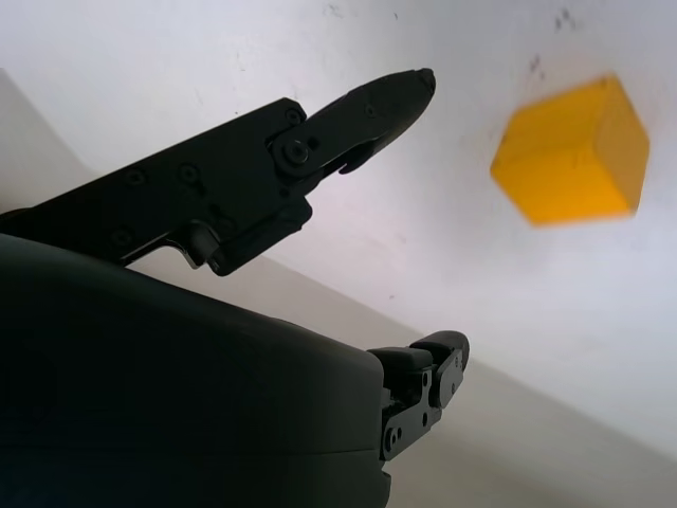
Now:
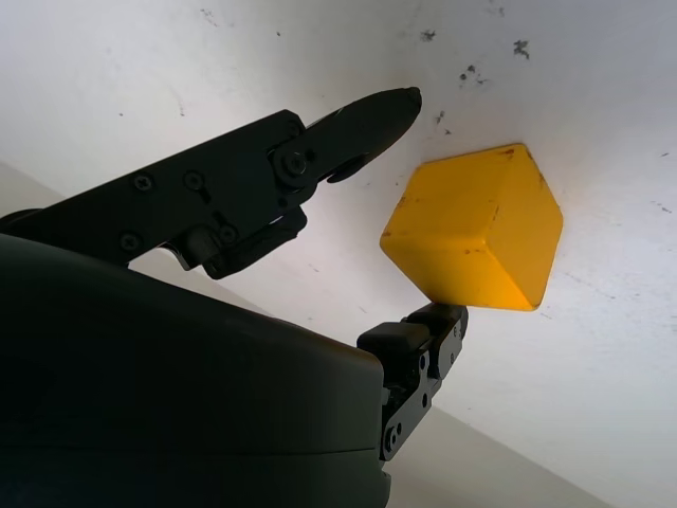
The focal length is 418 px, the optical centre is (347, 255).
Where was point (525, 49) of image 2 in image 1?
out of view
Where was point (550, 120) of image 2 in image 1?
[637, 46]
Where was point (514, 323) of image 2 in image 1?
[603, 260]
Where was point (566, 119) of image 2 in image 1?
[652, 42]
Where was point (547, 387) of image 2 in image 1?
[638, 330]
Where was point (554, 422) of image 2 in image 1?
[646, 374]
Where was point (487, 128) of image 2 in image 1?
[578, 65]
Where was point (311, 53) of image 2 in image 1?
[423, 26]
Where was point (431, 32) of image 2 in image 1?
out of view
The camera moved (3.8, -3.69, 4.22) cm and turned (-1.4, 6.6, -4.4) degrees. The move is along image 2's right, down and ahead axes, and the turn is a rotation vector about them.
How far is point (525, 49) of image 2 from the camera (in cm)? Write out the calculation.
Same point in image 1: out of view, so can't triangulate
Estimated depth ~ 12.7 cm
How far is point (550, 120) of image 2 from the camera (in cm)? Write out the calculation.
Same point in image 1: (637, 46)
Lens distortion: small
Corrected for the turn = (637, 46) rotated by (1.4, -6.6, 4.4) degrees = (588, 68)
Shift in y = 68 - 120 = -52 px
Pixels from centre = 68 - 255 = -187 px
Depth = (focal length * move down - pixels from centre * move ahead) / shift = (418 * (-3.69) - (-187) * 4.22) / (-52) = (-1542.42 - (-789.14)) / (-52) = -753.28 / (-52) = 14.5 cm
